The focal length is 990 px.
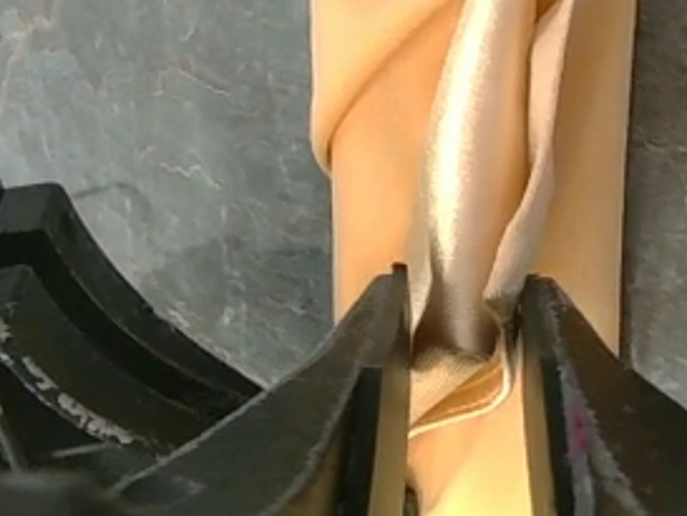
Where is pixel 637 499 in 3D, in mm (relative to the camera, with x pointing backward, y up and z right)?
(-69, -17, 21)

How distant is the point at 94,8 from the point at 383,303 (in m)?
0.283

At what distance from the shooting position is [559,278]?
0.170 metres

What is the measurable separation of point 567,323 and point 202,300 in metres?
0.246

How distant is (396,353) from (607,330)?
0.073 meters

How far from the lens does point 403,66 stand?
0.209 meters

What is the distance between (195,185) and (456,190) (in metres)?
0.210

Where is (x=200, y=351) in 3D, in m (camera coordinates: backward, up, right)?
(-0.252, -0.022, -0.034)

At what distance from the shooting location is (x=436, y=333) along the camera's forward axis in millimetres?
144

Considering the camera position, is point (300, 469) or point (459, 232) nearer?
point (300, 469)

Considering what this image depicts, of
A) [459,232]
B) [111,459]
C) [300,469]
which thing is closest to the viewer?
[300,469]

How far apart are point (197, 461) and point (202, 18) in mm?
247

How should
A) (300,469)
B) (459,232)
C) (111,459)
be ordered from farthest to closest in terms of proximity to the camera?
(111,459) → (459,232) → (300,469)

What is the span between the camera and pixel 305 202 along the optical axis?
11.24 inches

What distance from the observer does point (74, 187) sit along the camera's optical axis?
1.431ft

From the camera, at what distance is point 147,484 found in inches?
3.13

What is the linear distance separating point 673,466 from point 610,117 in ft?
0.338

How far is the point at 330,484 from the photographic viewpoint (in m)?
0.085

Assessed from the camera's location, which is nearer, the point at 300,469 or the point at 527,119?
the point at 300,469

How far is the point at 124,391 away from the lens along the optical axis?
21.9 centimetres

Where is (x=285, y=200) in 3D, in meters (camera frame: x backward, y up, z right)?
(-0.293, 0.017, -0.016)

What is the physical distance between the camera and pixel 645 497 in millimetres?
70

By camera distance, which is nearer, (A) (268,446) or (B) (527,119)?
(A) (268,446)
